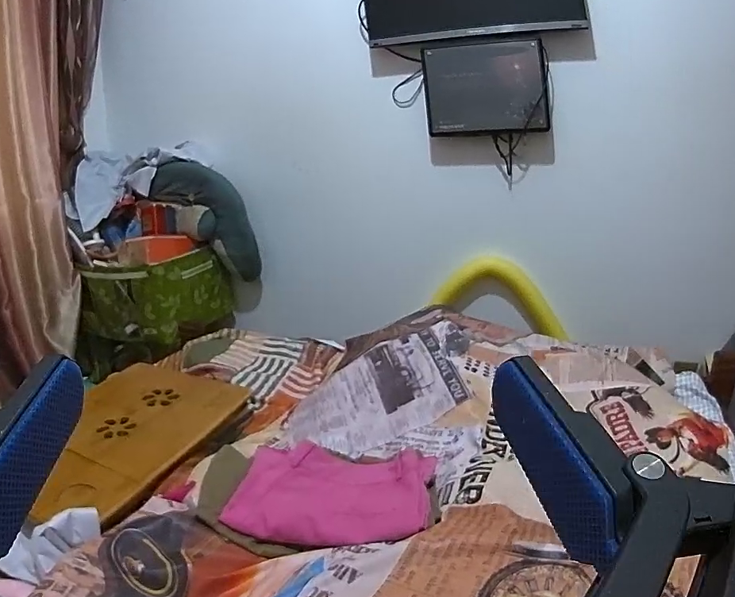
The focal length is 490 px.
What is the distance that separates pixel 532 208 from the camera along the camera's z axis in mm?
1549

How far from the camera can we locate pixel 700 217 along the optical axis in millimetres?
1354

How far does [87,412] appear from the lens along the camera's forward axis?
34.49 inches

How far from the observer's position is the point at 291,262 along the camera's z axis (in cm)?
190.7

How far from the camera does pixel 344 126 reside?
5.487ft

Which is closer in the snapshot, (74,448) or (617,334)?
(74,448)

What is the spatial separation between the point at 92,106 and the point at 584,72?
2.121 meters

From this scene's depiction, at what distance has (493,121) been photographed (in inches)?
56.37

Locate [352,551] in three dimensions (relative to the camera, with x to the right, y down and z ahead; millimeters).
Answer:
(-7, 286, 503)

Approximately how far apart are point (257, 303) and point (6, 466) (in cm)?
198.2

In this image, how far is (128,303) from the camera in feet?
5.373

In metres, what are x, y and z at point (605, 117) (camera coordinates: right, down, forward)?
(0.787, -0.540, 1.371)

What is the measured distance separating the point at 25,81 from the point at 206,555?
189.7cm

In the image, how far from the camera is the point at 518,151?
4.931 ft

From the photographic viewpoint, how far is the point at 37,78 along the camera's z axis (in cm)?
152.8

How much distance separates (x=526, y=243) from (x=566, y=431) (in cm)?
157.7

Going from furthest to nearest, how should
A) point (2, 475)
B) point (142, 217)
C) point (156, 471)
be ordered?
point (142, 217), point (156, 471), point (2, 475)

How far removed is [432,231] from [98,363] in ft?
4.795

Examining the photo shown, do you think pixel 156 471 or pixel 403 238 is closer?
pixel 156 471

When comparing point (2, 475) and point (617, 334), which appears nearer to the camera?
point (2, 475)

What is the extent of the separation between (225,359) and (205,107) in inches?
45.75

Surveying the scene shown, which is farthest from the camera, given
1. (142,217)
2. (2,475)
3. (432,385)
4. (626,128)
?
(142,217)

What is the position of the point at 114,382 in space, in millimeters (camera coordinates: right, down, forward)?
(-565, 208, 1007)
